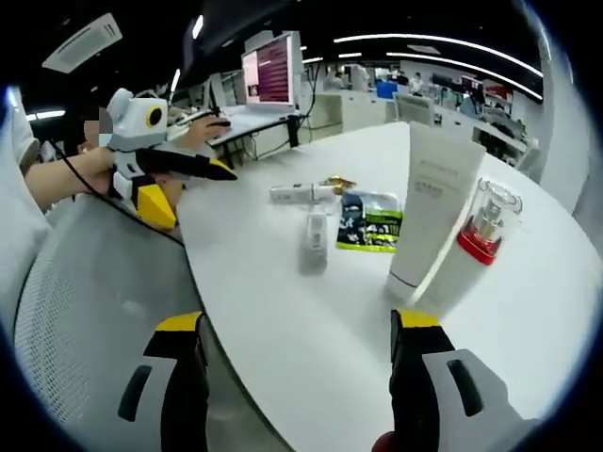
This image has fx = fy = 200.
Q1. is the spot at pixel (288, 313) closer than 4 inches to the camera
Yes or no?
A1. No

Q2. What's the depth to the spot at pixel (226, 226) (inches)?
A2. 14.1

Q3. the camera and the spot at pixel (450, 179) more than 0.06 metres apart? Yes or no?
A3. Yes

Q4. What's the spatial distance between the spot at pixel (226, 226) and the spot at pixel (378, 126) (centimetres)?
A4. 85.8

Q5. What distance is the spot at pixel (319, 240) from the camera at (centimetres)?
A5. 26.2

